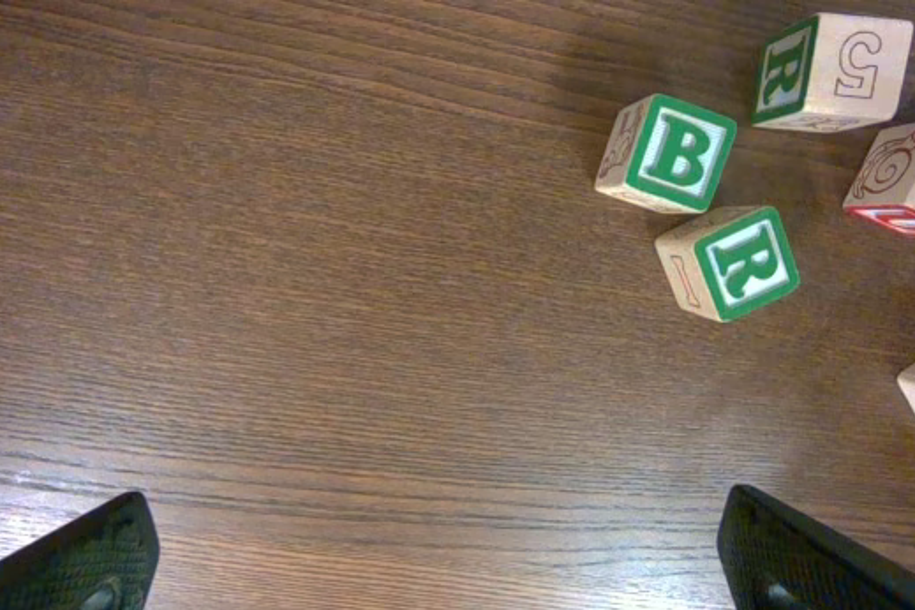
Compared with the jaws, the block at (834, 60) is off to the right.
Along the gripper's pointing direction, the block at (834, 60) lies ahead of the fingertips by 12.4 centimeters.
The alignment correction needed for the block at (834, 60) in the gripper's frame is 12.2 centimeters to the right and 6.7 centimeters up.
